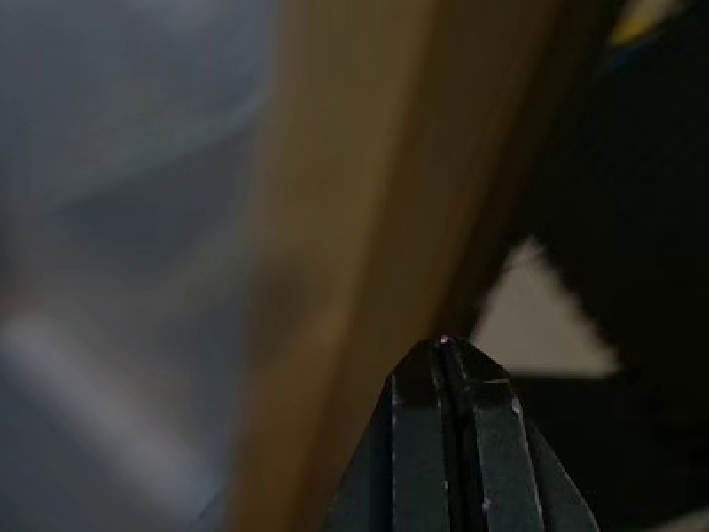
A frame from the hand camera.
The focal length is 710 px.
(1) Let me know the depth of the surface at (x=429, y=531). Use centimetres. Roughly is fine. Don't use digits.
Solution: seven centimetres
(2) What distance is the surface at (x=527, y=422) from the camera at in centimetres? Roughly is fine. Don't use digits.
Solution: eight centimetres
(3) Give the 3D distance separating the surface at (x=468, y=524) and the surface at (x=392, y=476). Use centimetres. Roughly is fine. Don't use digits.
Solution: one centimetre
(4) The surface at (x=459, y=385) closer than 20 centimetres to the lens?
Solution: yep
(5) Tell me how far into the scene the surface at (x=468, y=524) sits, measured from the camera. Use centimetres. Roughly is fine. Don't use digits.
Solution: seven centimetres
(6) How far is the surface at (x=392, y=476) from where the picture was taken in centimetres? Roughly is fine. Don't use digits.
Solution: eight centimetres
(7) What's the z-distance of the surface at (x=500, y=451) from the camera in centimetres? Roughly is fine. Don't use digits.
Solution: eight centimetres
